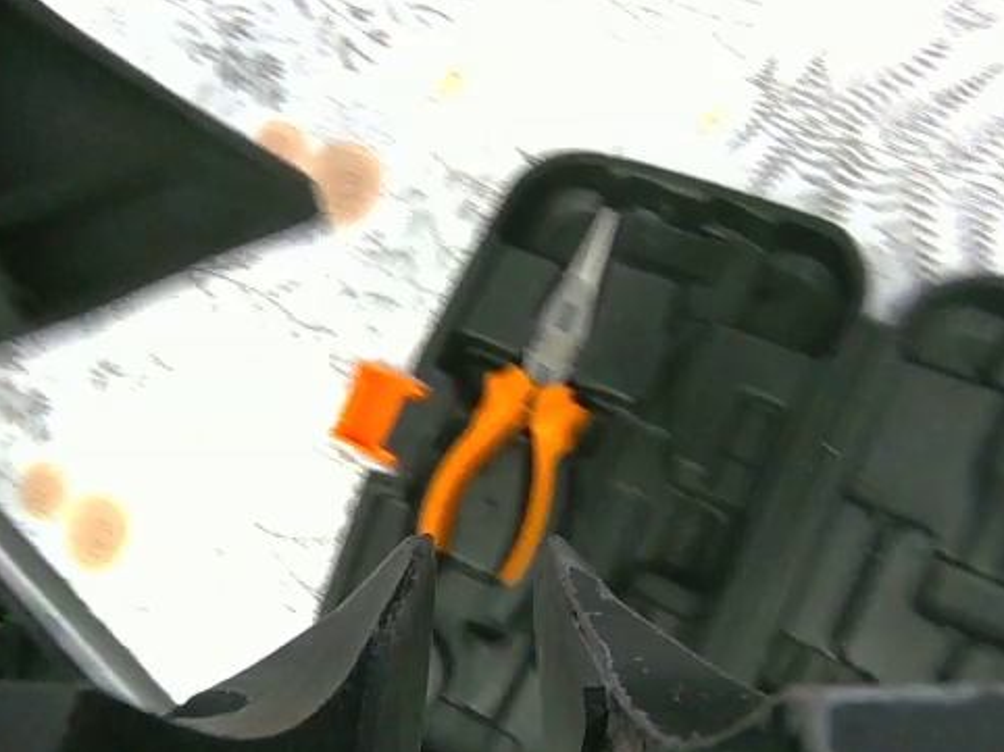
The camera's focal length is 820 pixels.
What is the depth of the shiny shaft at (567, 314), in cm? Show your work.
Physical size ≈ 7.6 cm
Edge pixels: (543, 384), (605, 207)
Apparent size = √((605 - 543)² + (384 - 207)²) = 188 px
Depth = focal length × physical size / apparent size = 820 × 7.6 / 188 = 33.1 cm
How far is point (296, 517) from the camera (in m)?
0.36
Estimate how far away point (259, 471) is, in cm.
36.9
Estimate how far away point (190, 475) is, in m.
0.38
